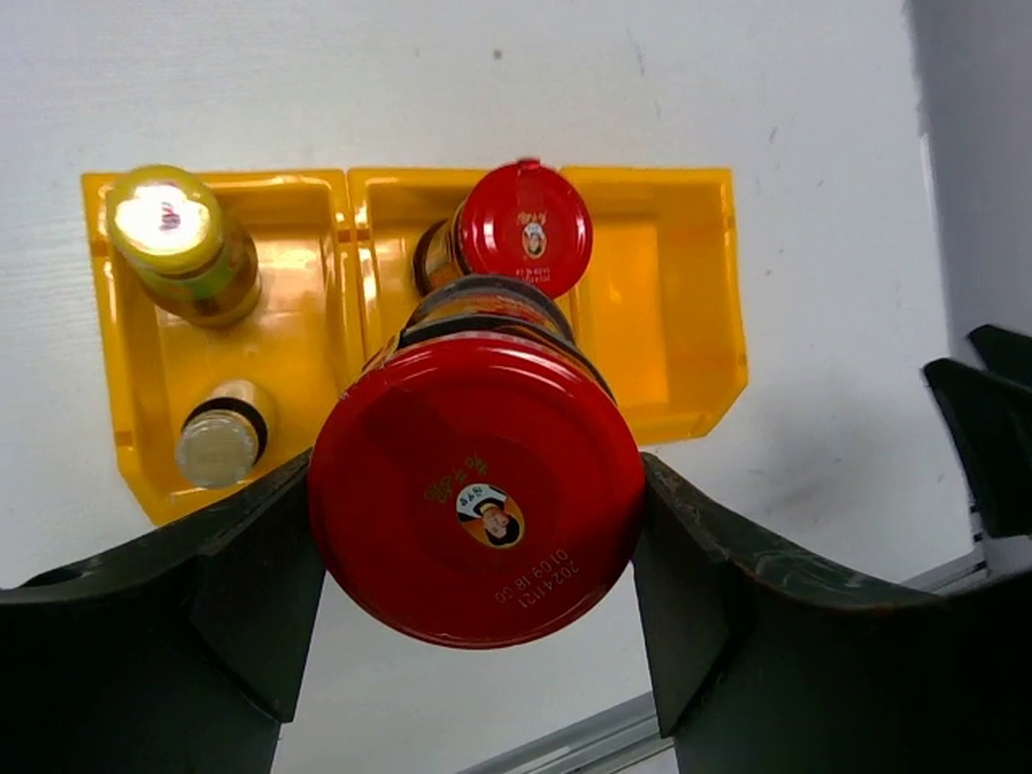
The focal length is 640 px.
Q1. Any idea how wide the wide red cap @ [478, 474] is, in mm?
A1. 65 mm, roughly.

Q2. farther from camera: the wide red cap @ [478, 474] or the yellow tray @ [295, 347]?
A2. My answer is the yellow tray.

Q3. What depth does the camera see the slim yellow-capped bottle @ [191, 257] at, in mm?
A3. 204 mm from the camera.

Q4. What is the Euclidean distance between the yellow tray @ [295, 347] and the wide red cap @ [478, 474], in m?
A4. Roughly 0.302 m.

